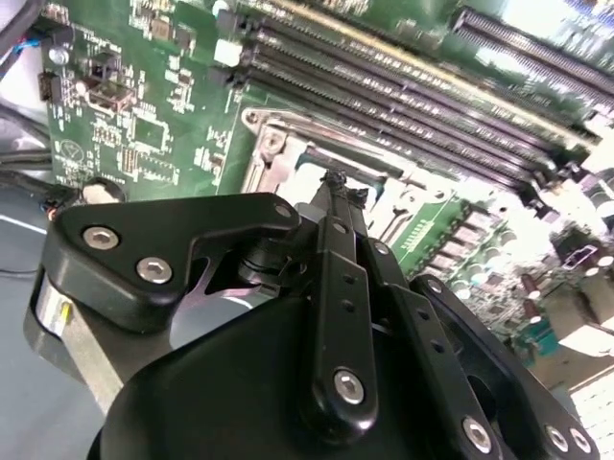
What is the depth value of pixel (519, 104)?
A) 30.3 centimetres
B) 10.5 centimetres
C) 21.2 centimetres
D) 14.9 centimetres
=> D
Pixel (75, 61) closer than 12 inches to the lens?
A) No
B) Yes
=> B
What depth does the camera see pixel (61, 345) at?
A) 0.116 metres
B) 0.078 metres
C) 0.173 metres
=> B
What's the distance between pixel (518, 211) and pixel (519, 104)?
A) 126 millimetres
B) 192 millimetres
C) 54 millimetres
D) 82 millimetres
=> C
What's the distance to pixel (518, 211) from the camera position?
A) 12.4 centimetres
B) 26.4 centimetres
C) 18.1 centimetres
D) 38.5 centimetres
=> C
